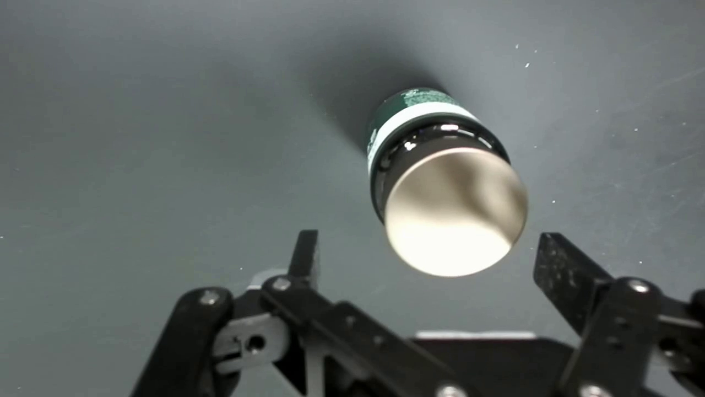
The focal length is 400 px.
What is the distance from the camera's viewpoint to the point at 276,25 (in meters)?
0.237

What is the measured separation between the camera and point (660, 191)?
28.2 centimetres

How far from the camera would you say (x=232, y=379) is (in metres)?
0.111

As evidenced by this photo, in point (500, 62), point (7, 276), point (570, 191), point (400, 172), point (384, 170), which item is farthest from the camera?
point (7, 276)

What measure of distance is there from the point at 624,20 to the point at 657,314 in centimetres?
20.7

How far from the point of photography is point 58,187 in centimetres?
28.0

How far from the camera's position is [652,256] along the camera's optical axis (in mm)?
305

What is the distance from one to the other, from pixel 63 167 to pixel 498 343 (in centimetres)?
29.7

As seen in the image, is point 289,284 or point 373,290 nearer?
point 289,284

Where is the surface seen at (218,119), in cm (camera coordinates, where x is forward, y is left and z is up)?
(26.1, 8.8, 5.2)

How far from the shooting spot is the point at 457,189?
0.503ft

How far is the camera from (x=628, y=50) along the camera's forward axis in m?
0.243

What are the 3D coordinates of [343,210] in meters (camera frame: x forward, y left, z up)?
(0.288, 0.008, -0.007)

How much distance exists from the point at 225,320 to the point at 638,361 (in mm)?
91

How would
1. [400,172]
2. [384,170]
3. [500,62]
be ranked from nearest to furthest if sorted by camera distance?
[400,172] → [384,170] → [500,62]

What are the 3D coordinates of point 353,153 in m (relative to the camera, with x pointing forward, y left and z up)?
(0.270, 0.001, 0.032)

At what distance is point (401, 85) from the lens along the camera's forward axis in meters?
0.252

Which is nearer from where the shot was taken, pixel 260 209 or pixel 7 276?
pixel 260 209

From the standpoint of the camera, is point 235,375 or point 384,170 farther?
point 384,170

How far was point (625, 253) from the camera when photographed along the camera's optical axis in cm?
30.4

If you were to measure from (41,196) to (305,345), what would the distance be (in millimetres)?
282

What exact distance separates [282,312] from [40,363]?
1.209ft

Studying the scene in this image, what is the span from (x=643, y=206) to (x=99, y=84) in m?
0.372
